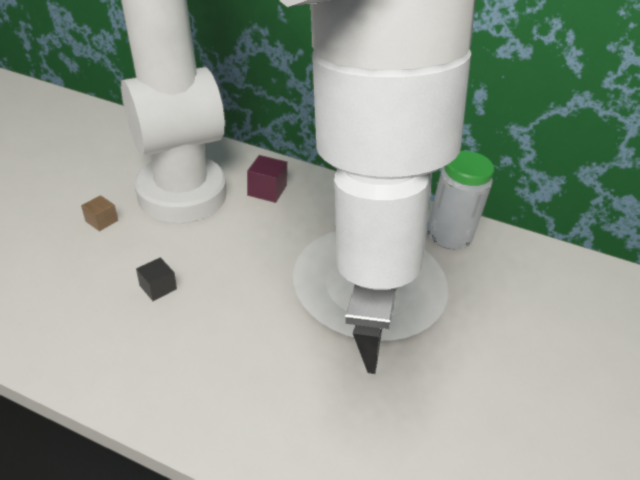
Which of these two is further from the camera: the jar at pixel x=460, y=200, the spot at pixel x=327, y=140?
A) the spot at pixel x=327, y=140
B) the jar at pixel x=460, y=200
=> B)
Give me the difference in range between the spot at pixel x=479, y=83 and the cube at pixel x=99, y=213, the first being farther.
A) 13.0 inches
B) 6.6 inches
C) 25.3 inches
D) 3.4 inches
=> A)
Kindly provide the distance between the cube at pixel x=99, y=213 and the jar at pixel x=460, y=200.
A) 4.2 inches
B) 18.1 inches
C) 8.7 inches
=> B)
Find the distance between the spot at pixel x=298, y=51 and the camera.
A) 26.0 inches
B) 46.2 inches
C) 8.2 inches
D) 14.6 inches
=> B)
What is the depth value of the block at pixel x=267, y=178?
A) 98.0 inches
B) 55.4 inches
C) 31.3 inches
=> C)
